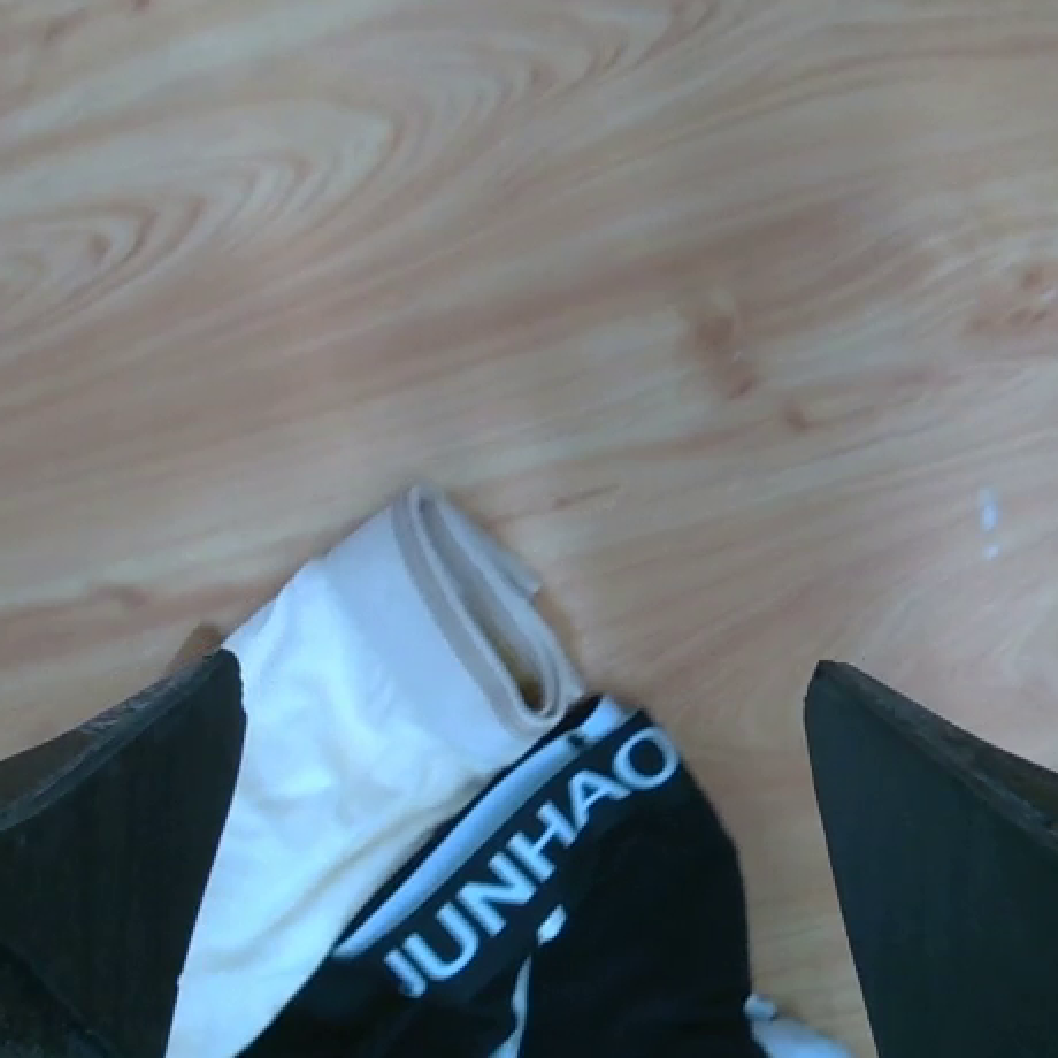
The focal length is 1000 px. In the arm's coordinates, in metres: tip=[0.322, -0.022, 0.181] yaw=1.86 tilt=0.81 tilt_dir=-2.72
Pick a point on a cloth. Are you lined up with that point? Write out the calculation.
Cloth: pixel (410, 677)
Where the gripper would land if lowered straight down: (596, 568)
Gap right in the picture ~ -0.053 m
Gap up in the picture ~ -0.030 m
Picture right, in the arm's axes = (cos(yaw), sin(yaw)) = (cos(1.86), sin(1.86)) = (-0.285, 0.958)
Picture up, in the arm's axes = (-sin(yaw), cos(yaw)) = (-0.958, -0.285)
Move = gap right * picture right + gap up * picture up = -0.053 * (-0.285, 0.958) + (-0.030) * (-0.958, -0.285) = (0.044, -0.042) m
New position = tip + move = (0.322, -0.022) + (0.044, -0.042) = (0.366, -0.064) m
Distance to move = sqrt(0.044**2 + (-0.042)**2) = 0.061 m
Lined up (within 0.02 m)? 0.061 >= 0.02, so no
